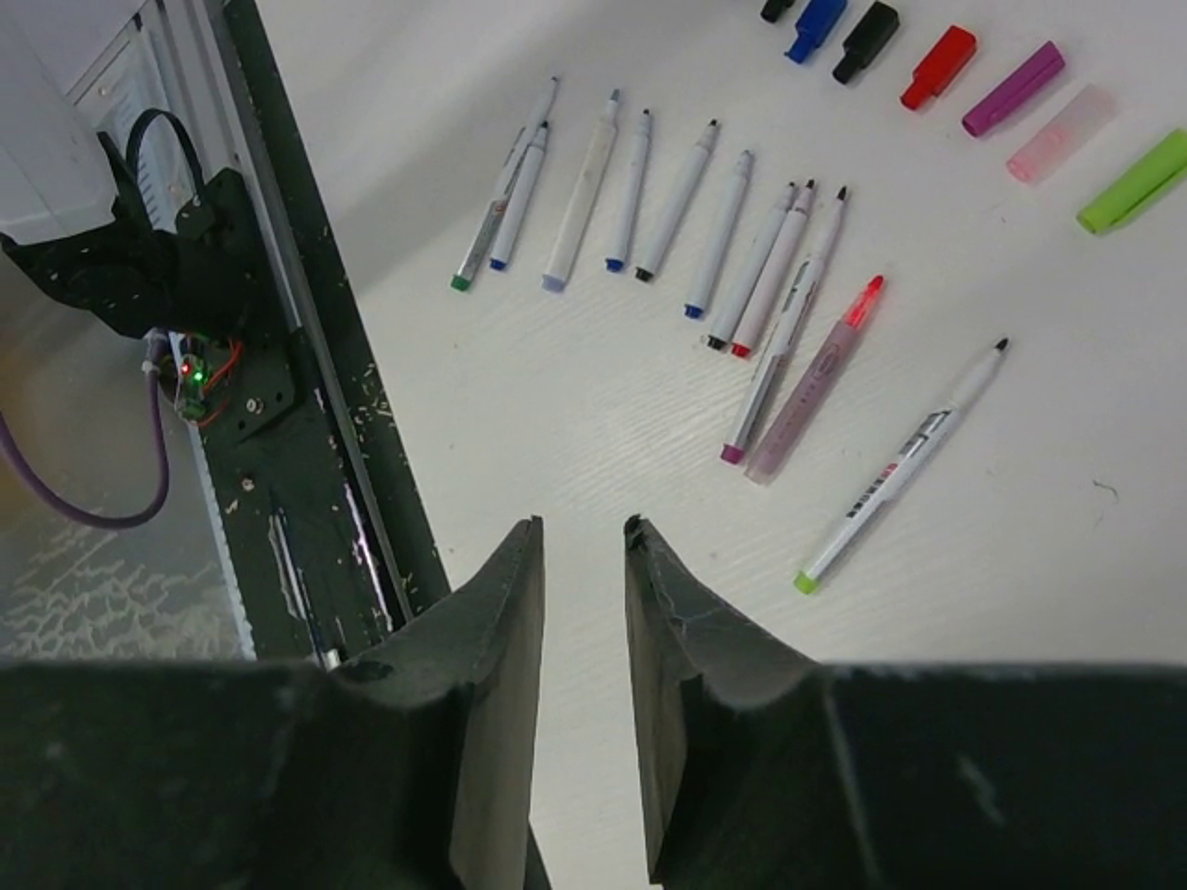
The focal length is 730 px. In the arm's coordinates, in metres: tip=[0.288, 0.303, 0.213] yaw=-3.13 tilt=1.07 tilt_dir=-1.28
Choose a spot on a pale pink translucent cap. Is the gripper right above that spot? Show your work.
Pale pink translucent cap: at (1085, 115)
Spot straight below the gripper: (783, 530)
Error right in the image ≈ 0.126 m
Error up in the image ≈ 0.164 m
Image right, in the arm's axes = (cos(yaw), sin(yaw)) = (cos(-3.13), sin(-3.13)) = (-1.000, -0.012)
Image up, in the arm's axes = (-sin(yaw), cos(yaw)) = (0.012, -1.000)
Move = error right × image right + error up × image up = 0.126 × (-1.000, -0.012) + 0.164 × (0.012, -1.000) = (-0.124, -0.166) m
Target = tip + move = (0.288, 0.303) + (-0.124, -0.166) = (0.164, 0.137) m
Length of the move = √((-0.124)² + (-0.166)²) = 0.207 m
Lined up (within 0.02 m)? 0.207 ≥ 0.02, so no
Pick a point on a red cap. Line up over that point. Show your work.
Red cap: at (954, 50)
Spot straight below the gripper: (783, 530)
Error right in the image ≈ 0.080 m
Error up in the image ≈ 0.200 m
Image right, in the arm's axes = (cos(yaw), sin(yaw)) = (cos(-3.13), sin(-3.13)) = (-1.000, -0.012)
Image up, in the arm's axes = (-sin(yaw), cos(yaw)) = (0.012, -1.000)
Move = error right × image right + error up × image up = 0.080 × (-1.000, -0.012) + 0.200 × (0.012, -1.000) = (-0.078, -0.201) m
Target = tip + move = (0.288, 0.303) + (-0.078, -0.201) = (0.210, 0.102) m
Length of the move = √((-0.078)² + (-0.201)²) = 0.216 m
Already lined up (within 0.02 m)? 0.216 ≥ 0.02, so no
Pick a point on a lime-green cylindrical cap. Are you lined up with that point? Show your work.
Lime-green cylindrical cap: at (1152, 177)
Spot straight below the gripper: (783, 530)
Error right in the image ≈ 0.144 m
Error up in the image ≈ 0.131 m
Image right, in the arm's axes = (cos(yaw), sin(yaw)) = (cos(-3.13), sin(-3.13)) = (-1.000, -0.012)
Image up, in the arm's axes = (-sin(yaw), cos(yaw)) = (0.012, -1.000)
Move = error right × image right + error up × image up = 0.144 × (-1.000, -0.012) + 0.131 × (0.012, -1.000) = (-0.142, -0.133) m
Target = tip + move = (0.288, 0.303) + (-0.142, -0.133) = (0.146, 0.170) m
Length of the move = √((-0.142)² + (-0.133)²) = 0.195 m
Lined up (within 0.02 m)? 0.195 ≥ 0.02, so no
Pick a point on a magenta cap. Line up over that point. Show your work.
Magenta cap: at (1035, 73)
Spot straight below the gripper: (783, 530)
Error right in the image ≈ 0.109 m
Error up in the image ≈ 0.182 m
Image right, in the arm's axes = (cos(yaw), sin(yaw)) = (cos(-3.13), sin(-3.13)) = (-1.000, -0.012)
Image up, in the arm's axes = (-sin(yaw), cos(yaw)) = (0.012, -1.000)
Move = error right × image right + error up × image up = 0.109 × (-1.000, -0.012) + 0.182 × (0.012, -1.000) = (-0.107, -0.183) m
Target = tip + move = (0.288, 0.303) + (-0.107, -0.183) = (0.181, 0.120) m
Length of the move = √((-0.107)² + (-0.183)²) = 0.212 m
Already lined up (within 0.02 m)? 0.212 ≥ 0.02, so no
